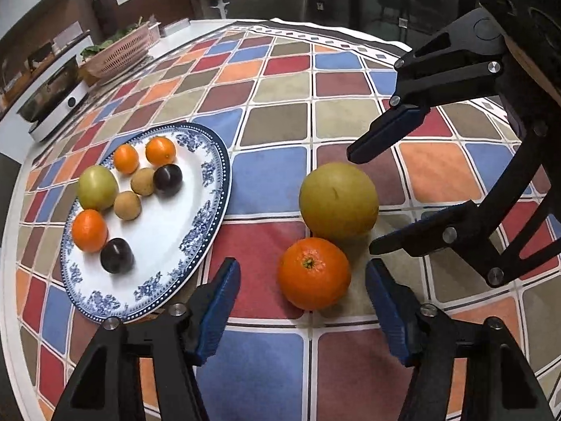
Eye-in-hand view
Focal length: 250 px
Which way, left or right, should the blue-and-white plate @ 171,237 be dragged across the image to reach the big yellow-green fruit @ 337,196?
right
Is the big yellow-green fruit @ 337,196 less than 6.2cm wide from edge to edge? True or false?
true
